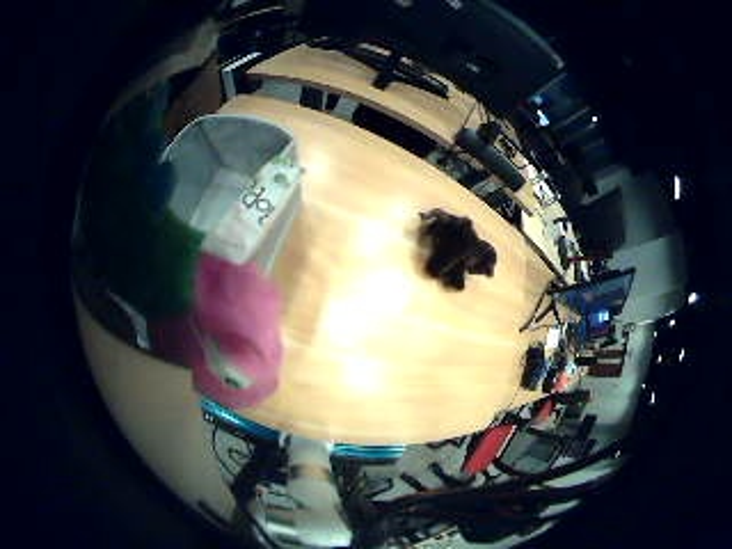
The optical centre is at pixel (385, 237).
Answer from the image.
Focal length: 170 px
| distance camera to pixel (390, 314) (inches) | 14 |
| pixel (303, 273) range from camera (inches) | 12 |
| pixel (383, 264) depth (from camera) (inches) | 14 |
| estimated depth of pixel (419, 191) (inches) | 17 |
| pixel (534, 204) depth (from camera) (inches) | 22 |
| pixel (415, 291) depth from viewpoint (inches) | 15 |
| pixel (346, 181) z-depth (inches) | 15 |
